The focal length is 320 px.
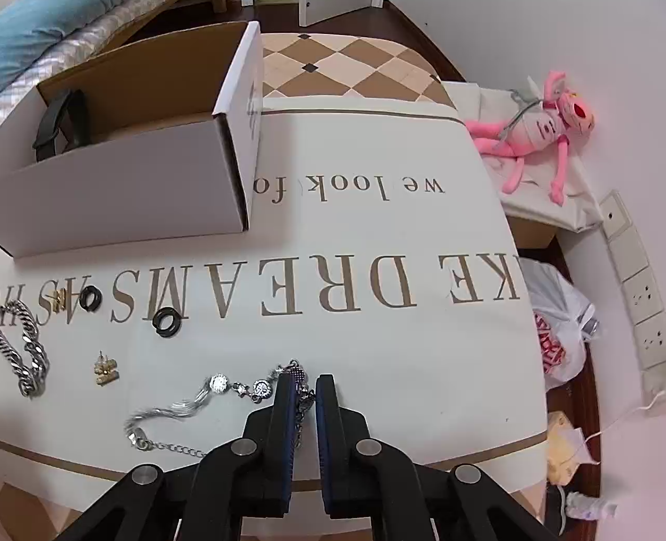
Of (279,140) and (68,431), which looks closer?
(68,431)

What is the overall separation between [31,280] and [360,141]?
0.232 m

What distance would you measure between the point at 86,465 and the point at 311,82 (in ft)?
0.985

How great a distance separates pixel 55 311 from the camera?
12.7 cm

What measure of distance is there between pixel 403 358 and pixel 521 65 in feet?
3.215

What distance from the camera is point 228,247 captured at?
0.507 ft

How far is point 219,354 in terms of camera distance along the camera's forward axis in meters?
0.129

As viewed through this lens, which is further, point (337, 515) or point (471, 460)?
point (471, 460)

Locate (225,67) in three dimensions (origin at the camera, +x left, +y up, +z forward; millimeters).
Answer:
(69, 140, 178)

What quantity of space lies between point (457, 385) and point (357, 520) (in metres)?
0.074

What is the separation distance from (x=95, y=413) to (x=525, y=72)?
1.074 metres

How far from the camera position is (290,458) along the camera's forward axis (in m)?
0.074

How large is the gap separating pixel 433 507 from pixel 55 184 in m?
0.184

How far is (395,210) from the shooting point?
0.175 metres

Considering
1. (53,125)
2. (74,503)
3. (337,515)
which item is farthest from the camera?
(53,125)

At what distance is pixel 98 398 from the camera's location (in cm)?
11.1

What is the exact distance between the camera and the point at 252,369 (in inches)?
5.02

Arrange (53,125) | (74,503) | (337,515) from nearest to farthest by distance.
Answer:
(337,515) < (74,503) < (53,125)

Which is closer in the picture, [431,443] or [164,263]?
[431,443]

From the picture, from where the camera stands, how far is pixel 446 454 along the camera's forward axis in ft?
0.383

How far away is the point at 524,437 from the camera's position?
0.121m

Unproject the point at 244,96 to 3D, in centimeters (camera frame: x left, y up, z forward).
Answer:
(3.8, 7.9, 12.6)

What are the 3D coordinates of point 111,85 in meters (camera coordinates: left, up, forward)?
(0.153, 0.140, 0.162)
